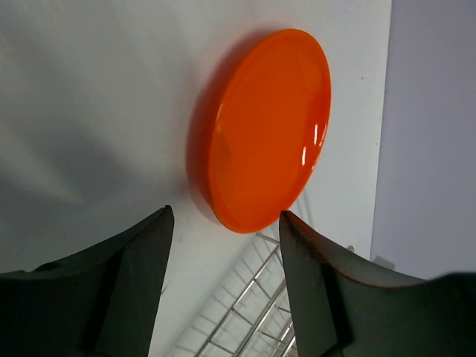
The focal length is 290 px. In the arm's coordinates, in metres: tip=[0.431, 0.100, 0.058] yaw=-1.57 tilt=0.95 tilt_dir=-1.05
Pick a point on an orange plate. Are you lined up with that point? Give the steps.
Orange plate: pixel (270, 128)
Spot straight below the gripper: (170, 187)
Gap right in the picture ~ 0.091 m
Gap up in the picture ~ 0.018 m
Picture right, in the arm's axes = (cos(yaw), sin(yaw)) = (cos(-1.57), sin(-1.57)) = (0.001, -1.000)
Picture up, in the arm's axes = (-sin(yaw), cos(yaw)) = (1.000, 0.001)
Move = gap right * picture right + gap up * picture up = 0.091 * (0.001, -1.000) + 0.018 * (1.000, 0.001) = (0.018, -0.091) m
Target = tip + move = (0.431, 0.100) + (0.018, -0.091) = (0.449, 0.009) m
Distance to move = sqrt(0.018**2 + (-0.091)**2) = 0.093 m
Lined up (within 0.02 m)? 0.093 >= 0.02, so no
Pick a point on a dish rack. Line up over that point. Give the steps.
Dish rack: pixel (243, 320)
Spot straight below the gripper: (170, 187)
Gap right in the picture ~ 0.080 m
Gap up in the picture ~ -0.203 m
Picture right, in the arm's axes = (cos(yaw), sin(yaw)) = (cos(-1.57), sin(-1.57)) = (0.001, -1.000)
Picture up, in the arm's axes = (-sin(yaw), cos(yaw)) = (1.000, 0.001)
Move = gap right * picture right + gap up * picture up = 0.080 * (0.001, -1.000) + (-0.203) * (1.000, 0.001) = (-0.203, -0.080) m
Target = tip + move = (0.431, 0.100) + (-0.203, -0.080) = (0.228, 0.020) m
Distance to move = sqrt((-0.203)**2 + (-0.080)**2) = 0.218 m
Already lined up (within 0.02 m)? 0.218 >= 0.02, so no
